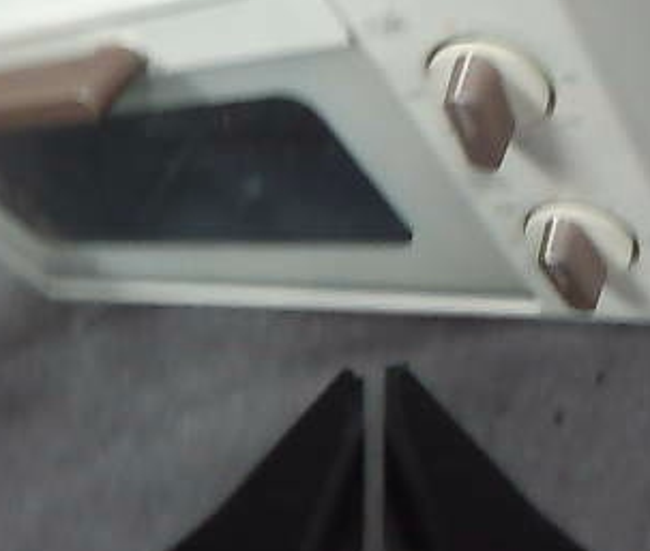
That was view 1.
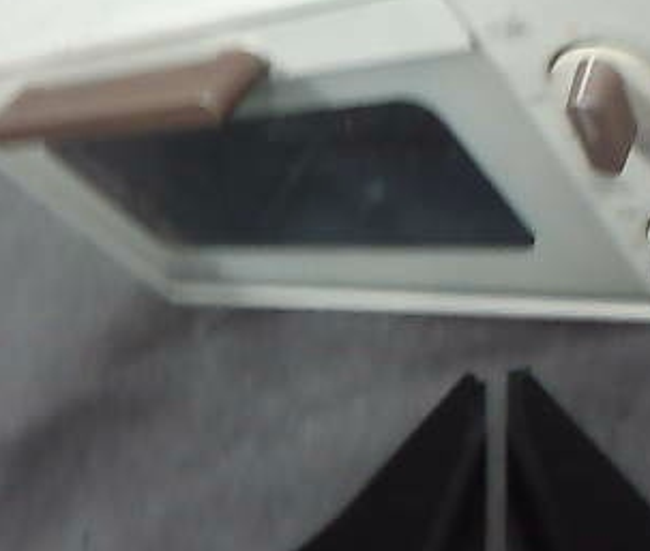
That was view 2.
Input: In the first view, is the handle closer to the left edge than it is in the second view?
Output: yes
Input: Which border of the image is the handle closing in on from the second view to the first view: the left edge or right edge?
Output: left edge
